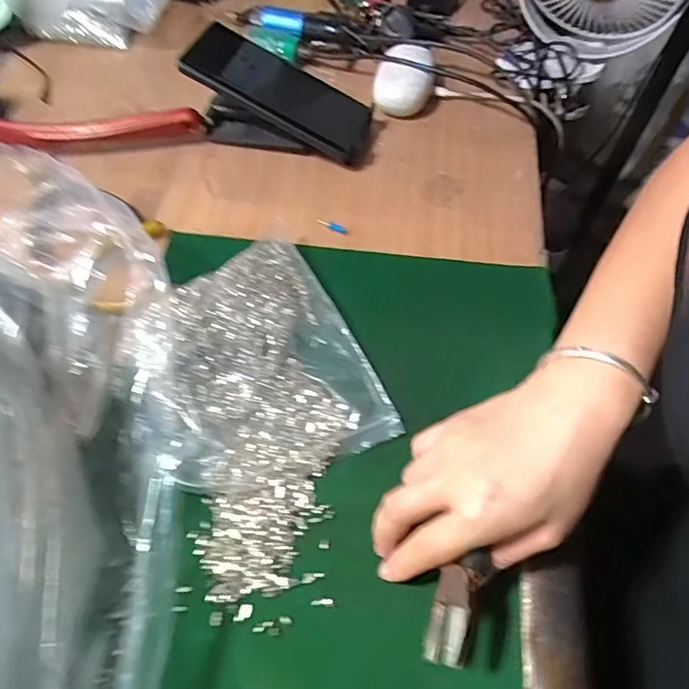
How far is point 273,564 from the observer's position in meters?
0.301

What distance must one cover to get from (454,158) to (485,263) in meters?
0.125

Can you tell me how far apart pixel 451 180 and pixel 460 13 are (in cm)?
28.3

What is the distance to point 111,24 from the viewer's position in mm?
571

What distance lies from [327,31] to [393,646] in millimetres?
572

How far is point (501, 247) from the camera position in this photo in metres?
0.425

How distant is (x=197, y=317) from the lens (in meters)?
0.359

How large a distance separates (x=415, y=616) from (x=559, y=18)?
58.0 cm

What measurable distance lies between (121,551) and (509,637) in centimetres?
22.4

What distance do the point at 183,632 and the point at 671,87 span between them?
1.316m

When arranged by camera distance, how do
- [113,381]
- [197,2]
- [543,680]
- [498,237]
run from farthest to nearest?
[197,2]
[498,237]
[113,381]
[543,680]

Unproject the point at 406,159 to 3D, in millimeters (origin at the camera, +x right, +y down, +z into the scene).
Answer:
(57, -170, 481)

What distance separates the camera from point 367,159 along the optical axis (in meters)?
0.478

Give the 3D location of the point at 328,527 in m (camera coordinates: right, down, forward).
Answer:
(-0.010, 0.110, 0.314)

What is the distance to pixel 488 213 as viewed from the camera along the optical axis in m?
0.447

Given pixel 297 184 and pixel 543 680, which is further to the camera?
pixel 297 184

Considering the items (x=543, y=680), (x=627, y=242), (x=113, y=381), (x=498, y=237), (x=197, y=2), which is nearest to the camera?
(x=543, y=680)

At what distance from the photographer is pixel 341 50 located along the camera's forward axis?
21.82 inches

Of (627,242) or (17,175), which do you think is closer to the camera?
(627,242)

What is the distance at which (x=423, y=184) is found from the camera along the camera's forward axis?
0.469 metres

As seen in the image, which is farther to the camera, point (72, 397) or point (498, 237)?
point (498, 237)

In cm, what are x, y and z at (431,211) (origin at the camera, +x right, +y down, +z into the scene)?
(7.5, -11.4, 44.9)

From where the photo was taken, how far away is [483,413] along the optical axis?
273 mm
